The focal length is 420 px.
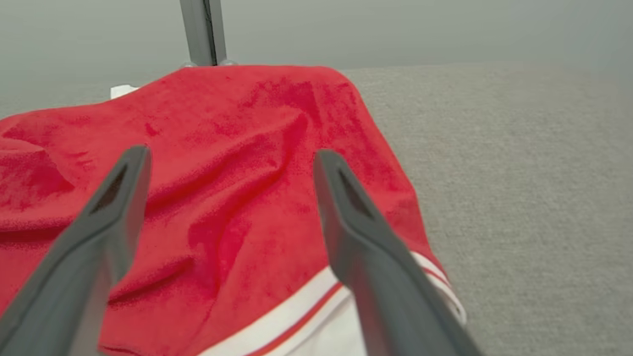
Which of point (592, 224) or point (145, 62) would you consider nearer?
point (592, 224)

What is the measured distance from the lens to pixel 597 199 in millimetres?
283

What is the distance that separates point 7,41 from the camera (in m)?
0.613

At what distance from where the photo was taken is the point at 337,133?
26.5cm

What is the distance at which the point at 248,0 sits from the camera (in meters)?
0.618

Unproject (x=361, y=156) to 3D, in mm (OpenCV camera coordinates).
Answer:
(25, -13, 249)

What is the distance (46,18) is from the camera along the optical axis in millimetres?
597

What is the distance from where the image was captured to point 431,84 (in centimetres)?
39.4

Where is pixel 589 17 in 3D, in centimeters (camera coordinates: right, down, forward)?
(40.9, -24.5, 67.6)

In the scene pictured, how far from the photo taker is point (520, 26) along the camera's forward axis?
68.0 centimetres

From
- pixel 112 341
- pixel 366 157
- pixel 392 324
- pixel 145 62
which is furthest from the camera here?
pixel 145 62

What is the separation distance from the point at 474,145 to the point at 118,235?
285mm

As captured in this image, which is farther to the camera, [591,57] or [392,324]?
[591,57]

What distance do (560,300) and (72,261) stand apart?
0.230 m

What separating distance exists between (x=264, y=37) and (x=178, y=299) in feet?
1.809

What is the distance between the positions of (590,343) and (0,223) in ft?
0.919

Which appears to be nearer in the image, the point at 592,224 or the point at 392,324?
the point at 392,324

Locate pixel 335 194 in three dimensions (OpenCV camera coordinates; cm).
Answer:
(0.4, 0.3, 9.2)

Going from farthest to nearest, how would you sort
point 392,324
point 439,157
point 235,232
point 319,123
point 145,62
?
point 145,62
point 439,157
point 319,123
point 235,232
point 392,324

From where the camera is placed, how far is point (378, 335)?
7.4cm

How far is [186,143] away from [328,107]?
0.313 feet

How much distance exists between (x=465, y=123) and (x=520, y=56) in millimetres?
457

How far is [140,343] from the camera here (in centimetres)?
17.2
